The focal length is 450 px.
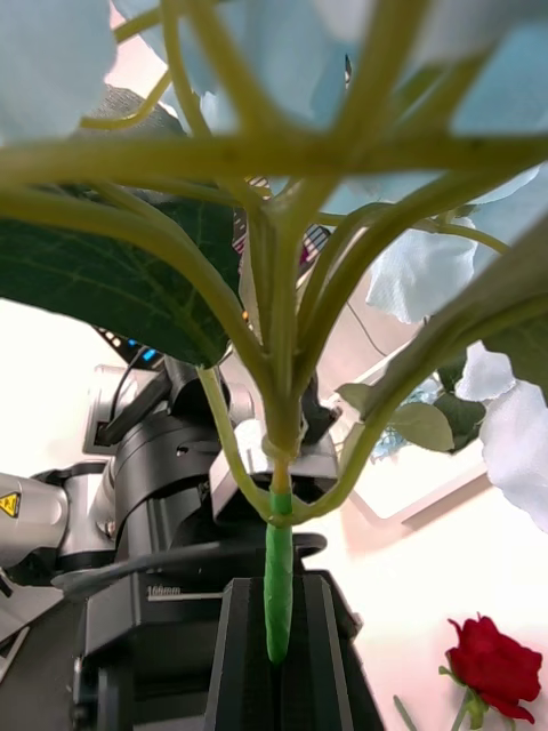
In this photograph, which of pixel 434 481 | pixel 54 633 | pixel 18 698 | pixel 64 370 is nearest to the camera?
pixel 434 481

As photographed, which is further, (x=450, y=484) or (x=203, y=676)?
(x=450, y=484)

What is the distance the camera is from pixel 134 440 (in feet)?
0.881

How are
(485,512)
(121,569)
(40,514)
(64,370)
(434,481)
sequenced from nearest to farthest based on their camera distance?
1. (121,569)
2. (40,514)
3. (485,512)
4. (434,481)
5. (64,370)

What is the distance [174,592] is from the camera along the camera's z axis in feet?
0.569

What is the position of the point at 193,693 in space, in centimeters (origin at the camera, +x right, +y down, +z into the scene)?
(-3.2, 13.9, 18.8)

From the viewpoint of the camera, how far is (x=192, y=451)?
0.244m

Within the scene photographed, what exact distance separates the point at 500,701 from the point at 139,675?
0.388 m

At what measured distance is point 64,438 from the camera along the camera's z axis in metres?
2.474

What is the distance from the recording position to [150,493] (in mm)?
224

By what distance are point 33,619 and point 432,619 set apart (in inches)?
147.99

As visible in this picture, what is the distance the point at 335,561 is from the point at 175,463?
552 mm

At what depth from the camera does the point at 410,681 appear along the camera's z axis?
19.26 inches

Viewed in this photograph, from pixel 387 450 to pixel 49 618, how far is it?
11.243 feet

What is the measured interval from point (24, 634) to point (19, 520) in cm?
370.4

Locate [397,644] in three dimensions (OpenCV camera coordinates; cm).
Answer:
(15.4, 33.1, 53.0)

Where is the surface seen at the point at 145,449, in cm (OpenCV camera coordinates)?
(-7.0, 4.7, 25.4)

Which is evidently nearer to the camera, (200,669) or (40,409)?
(200,669)

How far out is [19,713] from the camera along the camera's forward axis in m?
2.504

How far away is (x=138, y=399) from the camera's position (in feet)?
0.947

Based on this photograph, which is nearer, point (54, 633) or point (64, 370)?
point (64, 370)

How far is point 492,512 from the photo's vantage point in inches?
22.67
